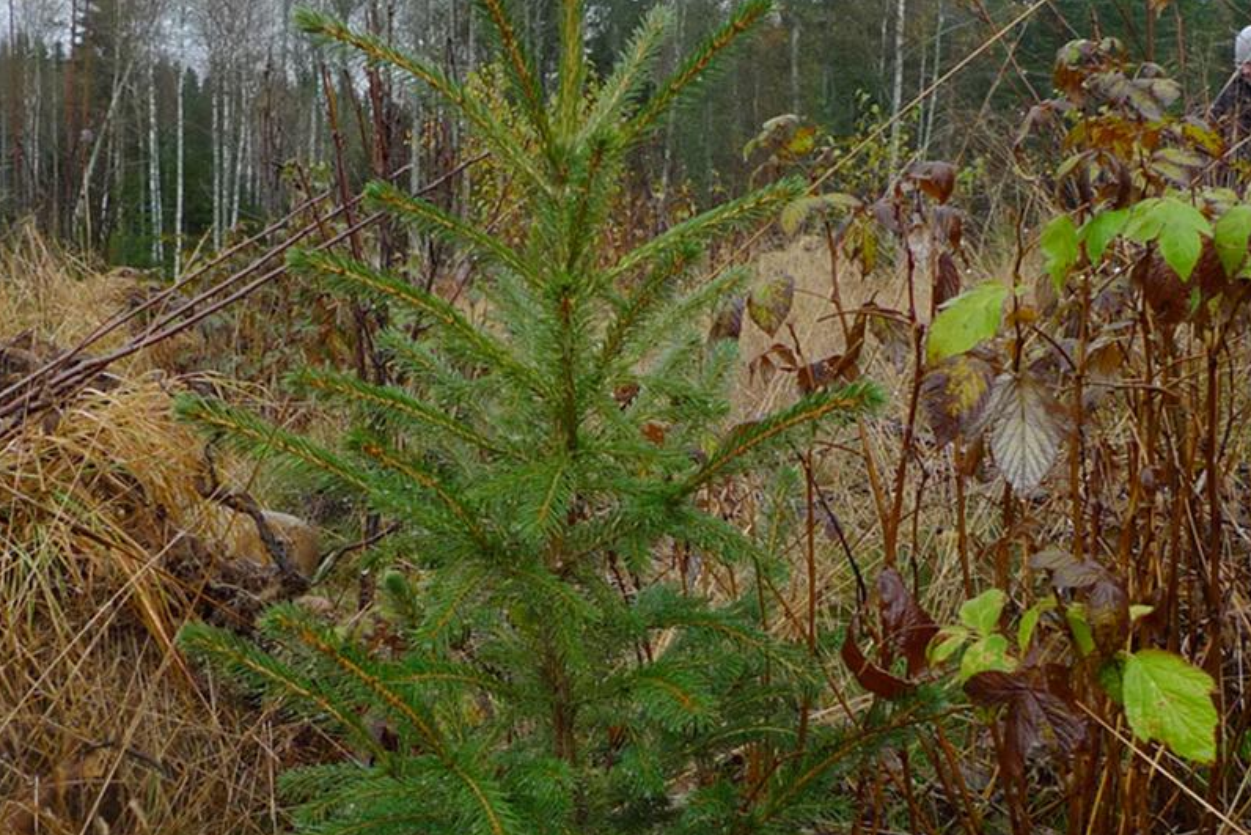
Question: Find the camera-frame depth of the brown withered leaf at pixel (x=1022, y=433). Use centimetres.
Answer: 100.0

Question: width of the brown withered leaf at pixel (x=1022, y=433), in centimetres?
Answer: 5.3

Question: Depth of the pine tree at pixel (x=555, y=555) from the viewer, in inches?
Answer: 43.3

